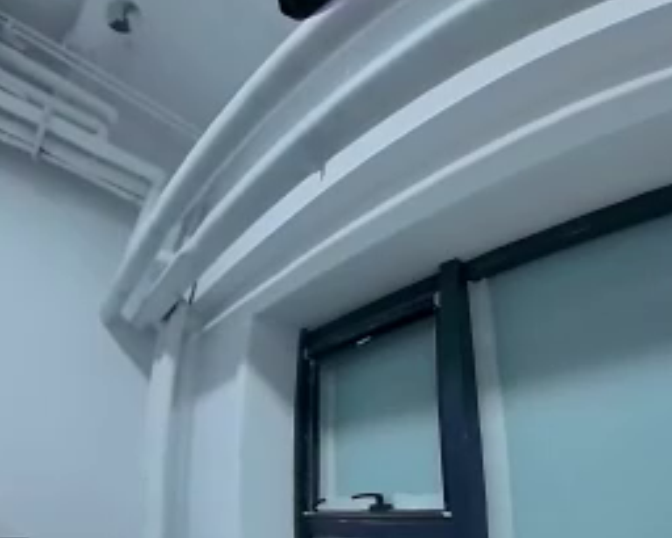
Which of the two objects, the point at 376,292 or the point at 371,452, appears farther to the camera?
the point at 376,292

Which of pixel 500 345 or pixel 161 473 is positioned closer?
pixel 500 345

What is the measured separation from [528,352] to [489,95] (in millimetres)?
752

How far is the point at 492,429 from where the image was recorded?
1051mm

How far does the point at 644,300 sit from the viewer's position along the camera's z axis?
0.825m

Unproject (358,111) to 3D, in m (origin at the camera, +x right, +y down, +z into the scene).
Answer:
(0.041, -0.426, 1.123)

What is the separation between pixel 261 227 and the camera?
1.788m

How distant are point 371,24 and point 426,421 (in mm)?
1145

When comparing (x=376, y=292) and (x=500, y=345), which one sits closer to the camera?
(x=500, y=345)

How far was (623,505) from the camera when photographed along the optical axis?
655 mm

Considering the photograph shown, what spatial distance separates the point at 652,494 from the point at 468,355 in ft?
2.282

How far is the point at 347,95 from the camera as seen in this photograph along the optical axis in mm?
1101

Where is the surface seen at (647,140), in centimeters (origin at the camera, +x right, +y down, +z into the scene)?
(69.5, -36.1, 75.8)

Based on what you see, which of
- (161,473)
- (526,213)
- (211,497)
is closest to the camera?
(526,213)

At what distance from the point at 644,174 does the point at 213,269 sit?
1.897 m

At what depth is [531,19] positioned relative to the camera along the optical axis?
795mm

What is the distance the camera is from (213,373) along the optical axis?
204.5cm

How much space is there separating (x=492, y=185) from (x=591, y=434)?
73.0cm

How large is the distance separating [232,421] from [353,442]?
20.95 inches

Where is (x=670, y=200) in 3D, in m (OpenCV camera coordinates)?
(0.874, -0.247, 0.838)

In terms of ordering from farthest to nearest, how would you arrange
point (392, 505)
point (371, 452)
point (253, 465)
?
point (253, 465)
point (371, 452)
point (392, 505)

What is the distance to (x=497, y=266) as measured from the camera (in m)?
1.252

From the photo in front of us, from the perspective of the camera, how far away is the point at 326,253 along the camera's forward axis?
1.555 meters
